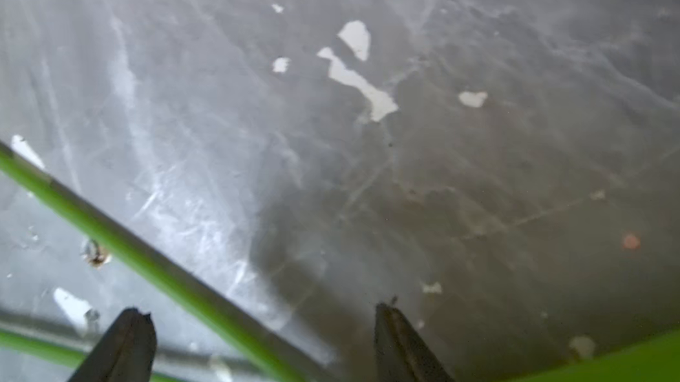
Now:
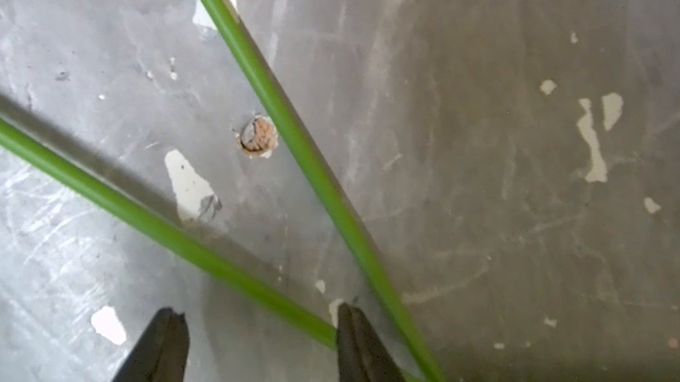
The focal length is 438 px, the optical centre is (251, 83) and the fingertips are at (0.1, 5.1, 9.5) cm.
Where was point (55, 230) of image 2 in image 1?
[24, 381]
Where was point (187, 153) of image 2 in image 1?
[64, 286]
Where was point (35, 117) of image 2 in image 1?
out of view
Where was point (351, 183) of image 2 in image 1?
[172, 249]
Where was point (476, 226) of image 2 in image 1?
[291, 229]
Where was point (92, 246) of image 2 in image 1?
out of view
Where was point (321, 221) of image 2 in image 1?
[166, 293]
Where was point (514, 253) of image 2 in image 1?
[344, 234]
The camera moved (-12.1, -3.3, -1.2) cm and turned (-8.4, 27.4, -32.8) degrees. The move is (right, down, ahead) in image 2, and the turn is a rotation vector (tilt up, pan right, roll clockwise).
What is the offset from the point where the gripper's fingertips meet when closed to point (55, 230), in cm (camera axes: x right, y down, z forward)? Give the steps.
In image 1: (24, 381)
Lens distortion: small
Corrected for the turn = (24, 381) rotated by (8.4, -27.4, 32.8) degrees = (-540, 119)
Parallax in x = -540 - 55 = -595 px
Pixels from centre = -540 - 251 = -791 px
Depth = (focal length * move right - pixels from centre * move ahead) / parallax = (438 * (-12.1) - (-791) * (-1.2)) / (-595) = (-5299.8 - 949.2) / (-595) = -6249 / (-595) = 10.5 cm
Right of the camera: about -4.7 cm
Down from the camera: about 3.3 cm
Offset = (right, down, depth) - fingertips = (-4.7, 3.3, 10.5) - (0.1, 5.1, 9.5) = (-4.8, -1.8, 1.0) cm
If I closed now, would that point be between the fingertips? no
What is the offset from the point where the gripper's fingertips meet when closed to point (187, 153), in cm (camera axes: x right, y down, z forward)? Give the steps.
In image 1: (64, 286)
Lens distortion: small
Corrected for the turn = (64, 286) rotated by (8.4, -27.4, 32.8) degrees = (-370, 29)
Parallax in x = -370 - 187 = -557 px
Pixels from centre = -370 - 251 = -621 px
Depth = (focal length * move right - pixels from centre * move ahead) / parallax = (438 * (-12.1) - (-621) * (-1.2)) / (-557) = (-5299.8 - 745.2) / (-557) = -6045 / (-557) = 10.9 cm
Right of the camera = (x - centre x) * depth / focal length = (187 - 251) * 10.9 / 438 = -1.6 cm
Down from the camera = (y - centre y) * depth / focal length = (153 - 83) * 10.9 / 438 = 1.7 cm
Offset = (right, down, depth) - fingertips = (-1.6, 1.7, 10.9) - (0.1, 5.1, 9.5) = (-1.7, -3.4, 1.4) cm
If I closed now, would that point be between the fingertips? no
